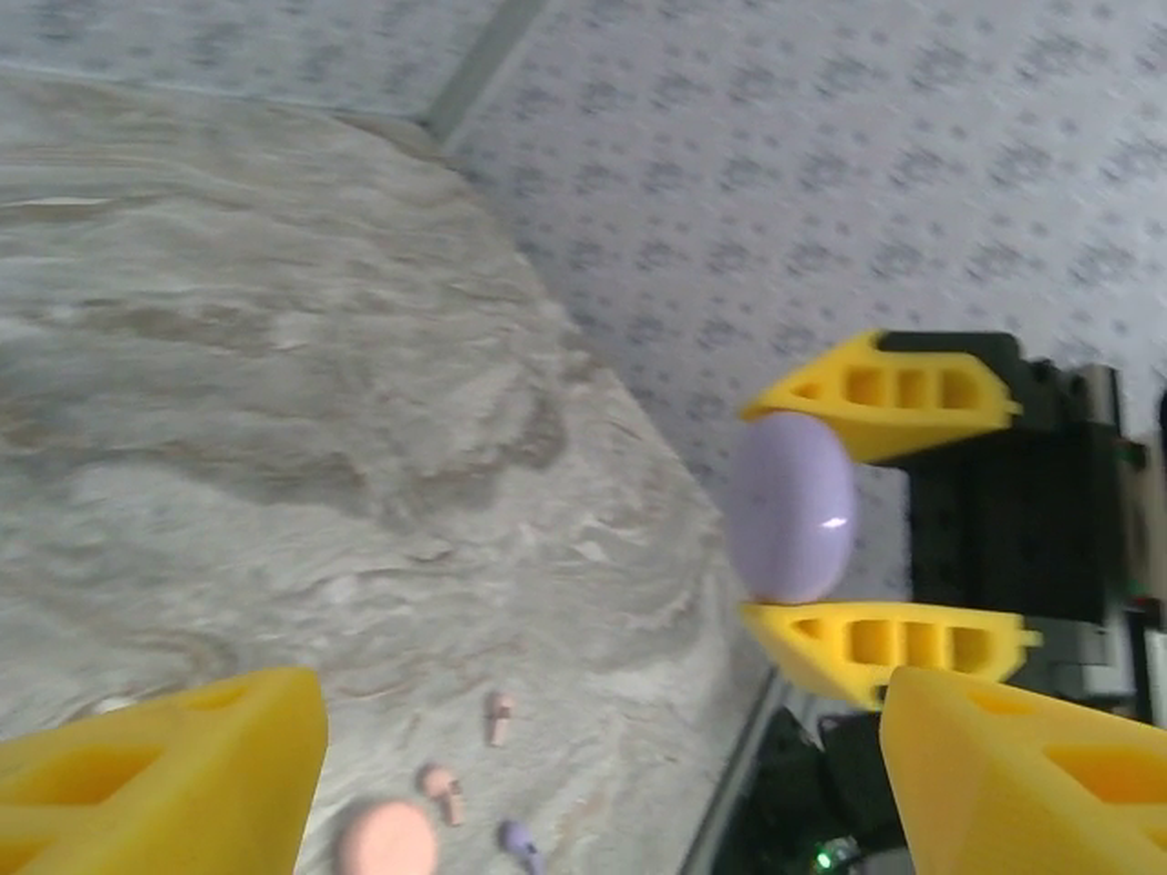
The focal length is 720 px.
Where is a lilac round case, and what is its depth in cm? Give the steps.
Pixel: (792, 502)
Endpoints: (790, 412), (790, 602)
Size in pixels = 602 - 412 = 190 px
Real size: about 4.7 cm
Depth = focal length * real size / size in pixels = 720 * 4.7 / 190 = 17.8 cm
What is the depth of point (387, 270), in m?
0.638
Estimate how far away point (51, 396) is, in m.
0.379
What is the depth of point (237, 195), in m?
0.560
